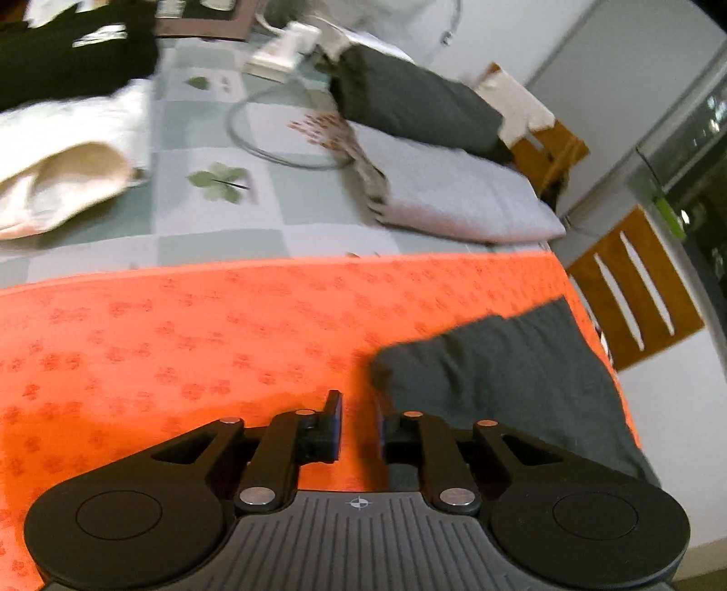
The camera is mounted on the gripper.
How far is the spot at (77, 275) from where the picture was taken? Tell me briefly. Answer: About 16.0cm.
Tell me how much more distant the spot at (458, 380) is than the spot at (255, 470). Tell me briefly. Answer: Roughly 15.2cm farther from the camera.
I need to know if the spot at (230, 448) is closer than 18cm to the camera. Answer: Yes.
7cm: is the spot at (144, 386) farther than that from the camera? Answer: Yes.
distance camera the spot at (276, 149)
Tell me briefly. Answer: The spot at (276, 149) sits about 29.7cm away.
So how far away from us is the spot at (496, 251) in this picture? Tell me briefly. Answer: Roughly 36.6cm from the viewpoint.
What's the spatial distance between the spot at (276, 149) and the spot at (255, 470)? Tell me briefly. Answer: I'd say 30.5cm.
